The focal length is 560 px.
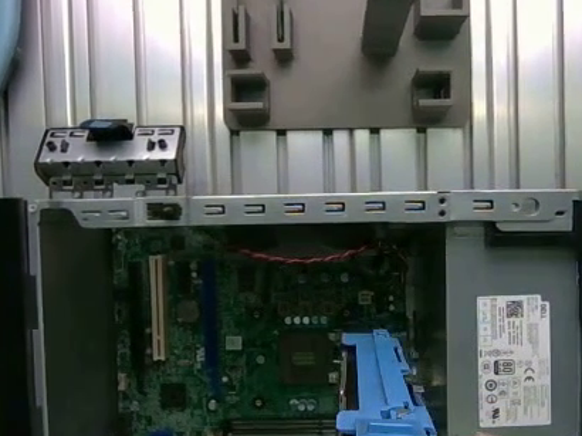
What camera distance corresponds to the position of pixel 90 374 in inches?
16.25

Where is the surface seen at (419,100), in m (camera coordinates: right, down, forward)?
(0.105, -0.096, 0.455)

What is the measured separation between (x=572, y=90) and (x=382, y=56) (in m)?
0.17

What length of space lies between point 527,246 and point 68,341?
291 millimetres

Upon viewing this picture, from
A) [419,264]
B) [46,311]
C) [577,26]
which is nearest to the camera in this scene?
[46,311]

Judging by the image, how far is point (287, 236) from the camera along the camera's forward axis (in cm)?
40.4

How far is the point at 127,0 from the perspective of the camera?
502mm

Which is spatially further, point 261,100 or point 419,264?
point 261,100

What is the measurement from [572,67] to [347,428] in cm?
43.4

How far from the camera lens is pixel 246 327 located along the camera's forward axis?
0.47m

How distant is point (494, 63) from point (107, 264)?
0.36m

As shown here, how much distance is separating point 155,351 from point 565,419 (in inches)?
12.21

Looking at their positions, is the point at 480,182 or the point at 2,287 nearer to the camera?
the point at 2,287

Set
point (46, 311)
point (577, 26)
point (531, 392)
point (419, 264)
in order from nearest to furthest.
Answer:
point (531, 392) < point (46, 311) < point (419, 264) < point (577, 26)

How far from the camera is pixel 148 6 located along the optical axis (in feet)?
1.64

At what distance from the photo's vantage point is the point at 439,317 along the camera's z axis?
1.120ft

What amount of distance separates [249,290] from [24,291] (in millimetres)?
183

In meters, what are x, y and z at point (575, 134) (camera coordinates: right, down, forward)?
(0.244, -0.073, 0.464)

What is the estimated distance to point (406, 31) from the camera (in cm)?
47.0

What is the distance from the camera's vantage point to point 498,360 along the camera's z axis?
31.3cm

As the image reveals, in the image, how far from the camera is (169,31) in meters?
0.50

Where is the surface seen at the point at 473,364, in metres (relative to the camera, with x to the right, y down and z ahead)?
(0.106, 0.085, 0.315)
